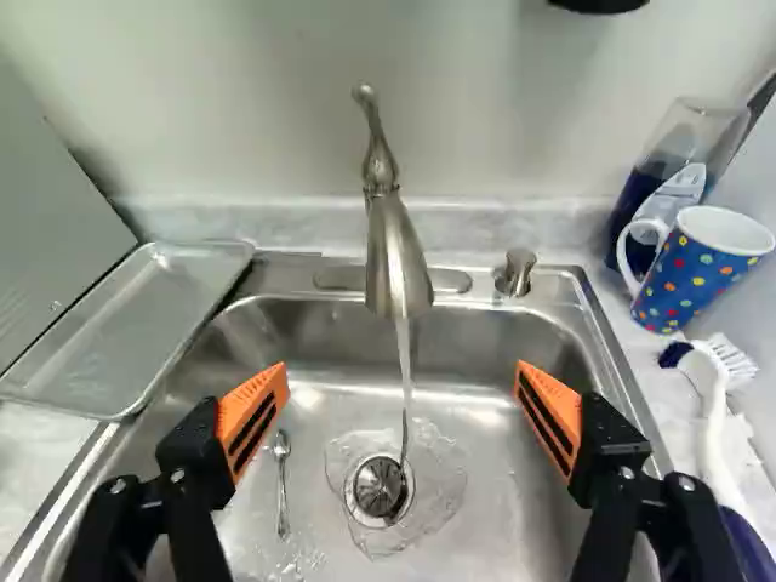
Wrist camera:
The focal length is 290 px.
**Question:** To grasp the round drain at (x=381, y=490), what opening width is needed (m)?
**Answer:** 0.113

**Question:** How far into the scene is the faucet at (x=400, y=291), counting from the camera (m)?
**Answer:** 0.211

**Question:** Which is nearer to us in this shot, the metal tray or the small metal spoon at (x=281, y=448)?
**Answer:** metal tray

